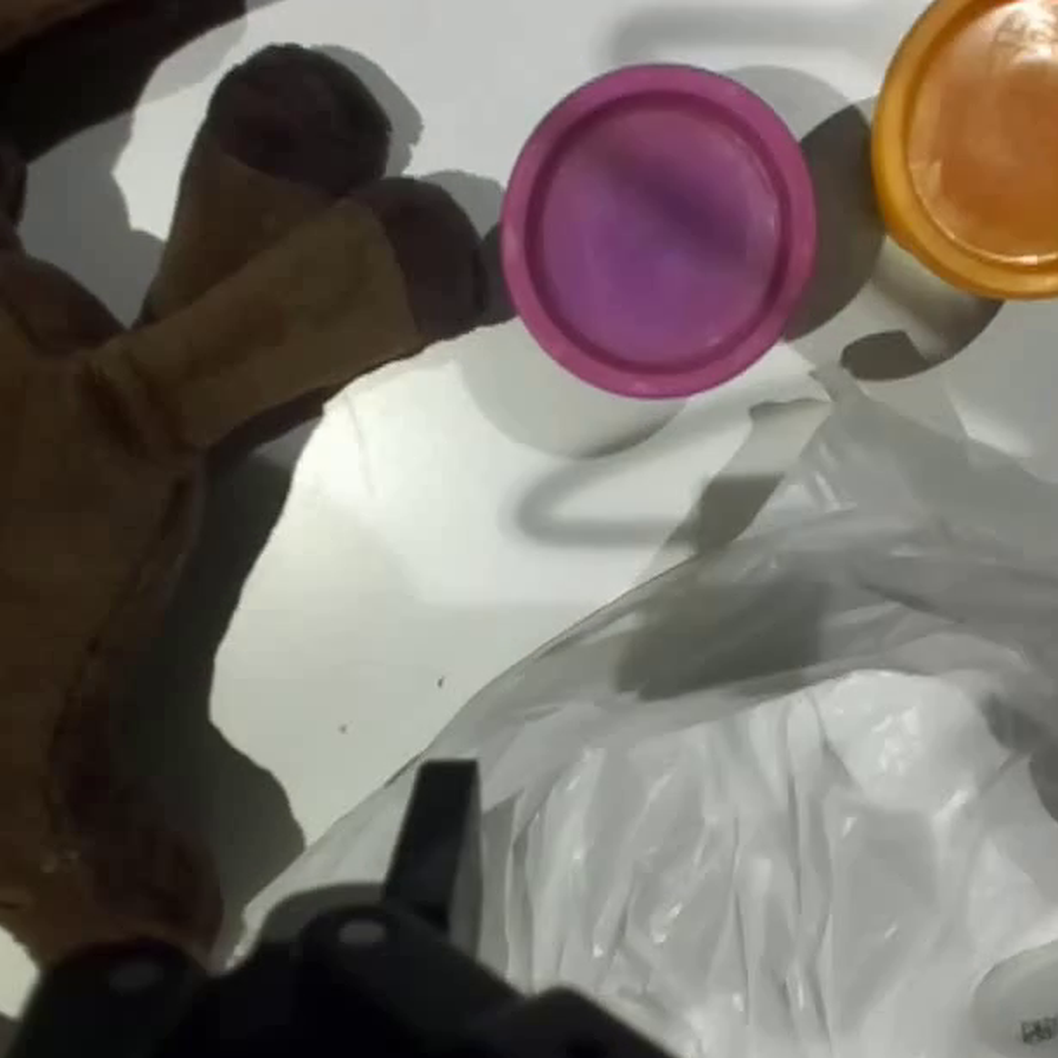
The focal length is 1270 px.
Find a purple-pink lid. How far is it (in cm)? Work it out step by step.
Pixel: (660, 213)
Edge pixels: (658, 66), (658, 397)
Apparent span = 397 − 66 = 331 px
Real span ≈ 5.0 cm
Distance from the camera = focal length × real span / apparent span = 1270 × 5.0 / 331 = 19.2 cm
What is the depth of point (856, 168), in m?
0.25
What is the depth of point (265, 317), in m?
0.22
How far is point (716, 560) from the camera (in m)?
0.24
